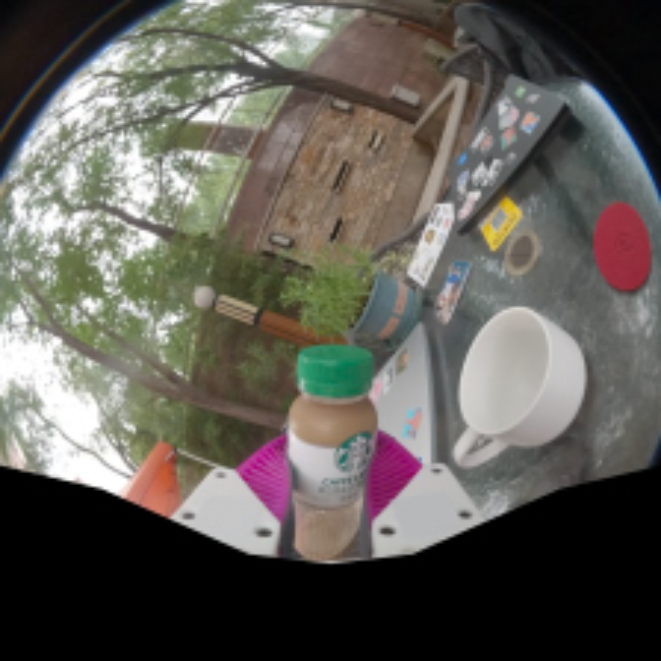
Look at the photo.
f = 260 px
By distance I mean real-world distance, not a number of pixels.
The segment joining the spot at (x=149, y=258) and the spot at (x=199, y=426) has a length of two hundred forty-eight centimetres.
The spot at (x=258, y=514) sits eight centimetres from the camera.
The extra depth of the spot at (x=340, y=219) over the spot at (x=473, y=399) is three hundred seven centimetres.
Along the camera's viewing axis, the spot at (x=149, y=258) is two hundred eighty-three centimetres out.
